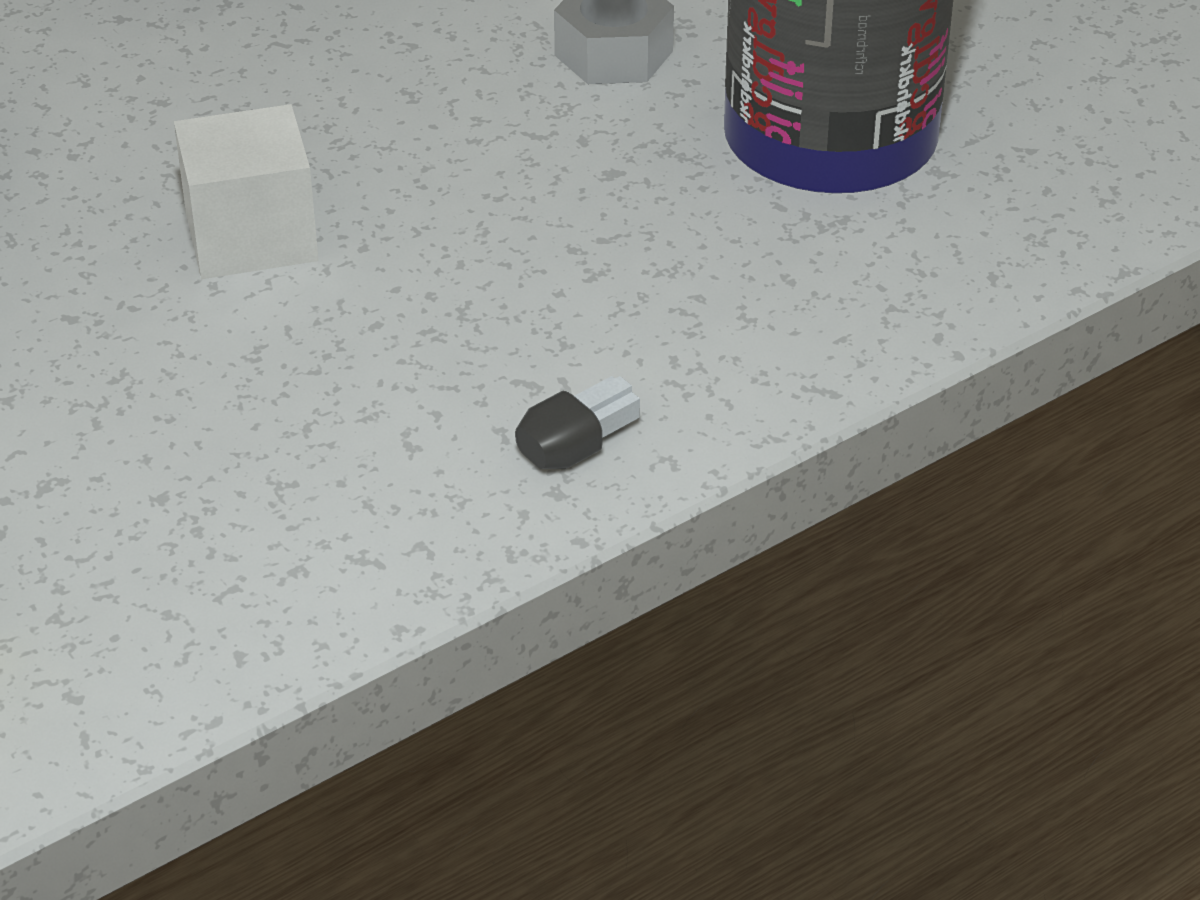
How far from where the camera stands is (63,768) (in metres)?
0.61

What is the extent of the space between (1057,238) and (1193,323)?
1.97 inches

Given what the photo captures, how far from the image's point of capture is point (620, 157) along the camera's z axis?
0.79m

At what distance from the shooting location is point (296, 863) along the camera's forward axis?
1.69 metres

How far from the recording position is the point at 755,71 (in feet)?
2.49

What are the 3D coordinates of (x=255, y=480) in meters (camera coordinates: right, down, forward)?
(-0.089, 0.008, 0.684)

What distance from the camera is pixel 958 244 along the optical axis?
2.481ft

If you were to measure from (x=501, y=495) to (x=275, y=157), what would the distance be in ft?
0.41

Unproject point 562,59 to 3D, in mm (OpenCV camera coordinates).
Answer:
(-12, -121, 822)

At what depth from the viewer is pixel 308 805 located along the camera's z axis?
1.73 metres

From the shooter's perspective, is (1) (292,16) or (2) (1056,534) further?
(2) (1056,534)

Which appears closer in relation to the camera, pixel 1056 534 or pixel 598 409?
pixel 598 409

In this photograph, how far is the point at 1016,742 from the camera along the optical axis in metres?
1.77

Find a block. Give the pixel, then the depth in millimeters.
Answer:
(247, 191), 729 millimeters

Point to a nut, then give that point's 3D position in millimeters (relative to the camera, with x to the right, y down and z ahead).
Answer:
[613, 38], at (4, -125, 804)

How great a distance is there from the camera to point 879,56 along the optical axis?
743 mm

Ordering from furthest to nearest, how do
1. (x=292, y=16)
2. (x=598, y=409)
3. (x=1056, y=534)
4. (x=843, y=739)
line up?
1. (x=1056, y=534)
2. (x=843, y=739)
3. (x=292, y=16)
4. (x=598, y=409)

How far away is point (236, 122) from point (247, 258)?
3.8 centimetres

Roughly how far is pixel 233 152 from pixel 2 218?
0.260 feet
